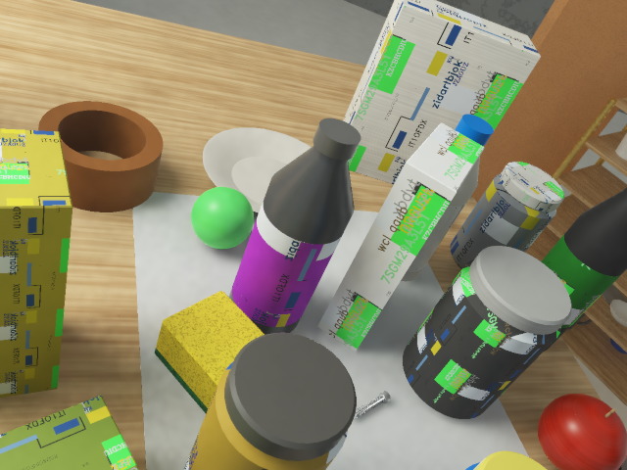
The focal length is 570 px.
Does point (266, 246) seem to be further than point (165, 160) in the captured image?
No

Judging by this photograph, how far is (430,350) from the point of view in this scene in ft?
1.505

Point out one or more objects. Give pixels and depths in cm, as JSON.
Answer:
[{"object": "ball", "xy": [221, 217], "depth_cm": 49.5}, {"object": "bottle", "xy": [297, 230], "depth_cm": 40.0}, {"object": "bolt", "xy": [372, 403], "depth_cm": 45.4}]

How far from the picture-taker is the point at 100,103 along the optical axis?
1.823 feet

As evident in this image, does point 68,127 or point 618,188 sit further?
point 618,188

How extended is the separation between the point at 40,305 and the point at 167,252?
18.9 cm

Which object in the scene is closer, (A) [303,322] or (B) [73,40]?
(A) [303,322]

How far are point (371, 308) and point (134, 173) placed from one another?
0.782ft

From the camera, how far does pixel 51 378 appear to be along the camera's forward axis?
37.5cm

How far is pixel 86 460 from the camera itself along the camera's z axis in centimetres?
29.4

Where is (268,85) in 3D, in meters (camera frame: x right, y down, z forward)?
(-0.062, -0.209, 0.802)

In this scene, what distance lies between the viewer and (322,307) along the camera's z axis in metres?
0.523

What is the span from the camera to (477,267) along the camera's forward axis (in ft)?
1.386

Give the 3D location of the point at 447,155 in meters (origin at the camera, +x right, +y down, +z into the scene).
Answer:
(0.097, -0.058, 0.416)

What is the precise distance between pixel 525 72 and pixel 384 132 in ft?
0.540

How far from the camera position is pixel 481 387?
444mm

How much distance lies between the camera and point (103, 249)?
489 millimetres

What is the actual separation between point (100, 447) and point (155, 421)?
0.093m
